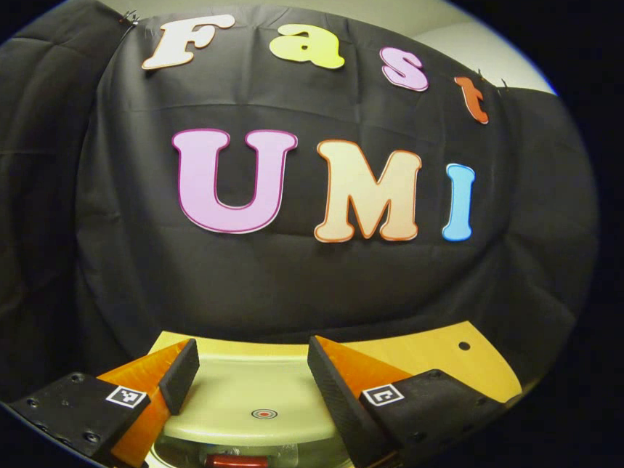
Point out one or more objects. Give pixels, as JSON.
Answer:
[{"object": "garbage bin lid", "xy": [232, 392]}]

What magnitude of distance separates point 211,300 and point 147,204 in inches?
14.13

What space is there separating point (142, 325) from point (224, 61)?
990 mm

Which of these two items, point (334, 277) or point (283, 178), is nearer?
point (283, 178)

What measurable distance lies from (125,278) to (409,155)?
37.40 inches

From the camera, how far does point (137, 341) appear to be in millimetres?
565

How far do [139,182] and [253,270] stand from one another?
0.411 meters

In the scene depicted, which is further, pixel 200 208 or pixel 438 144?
pixel 438 144

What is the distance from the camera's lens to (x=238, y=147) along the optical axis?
48.5 centimetres

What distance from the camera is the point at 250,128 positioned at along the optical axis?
0.479 metres

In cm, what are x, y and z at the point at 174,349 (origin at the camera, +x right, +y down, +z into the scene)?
(-8.0, 8.4, 10.7)

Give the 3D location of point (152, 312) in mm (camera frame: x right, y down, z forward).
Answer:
(-501, 300, 572)

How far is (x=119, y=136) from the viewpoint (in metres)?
0.398

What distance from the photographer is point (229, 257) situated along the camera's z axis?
0.558m

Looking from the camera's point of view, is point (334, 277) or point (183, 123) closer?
point (183, 123)

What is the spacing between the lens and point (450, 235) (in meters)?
0.665

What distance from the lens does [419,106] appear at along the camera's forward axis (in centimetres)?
56.3

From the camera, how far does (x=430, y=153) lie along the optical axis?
602 millimetres
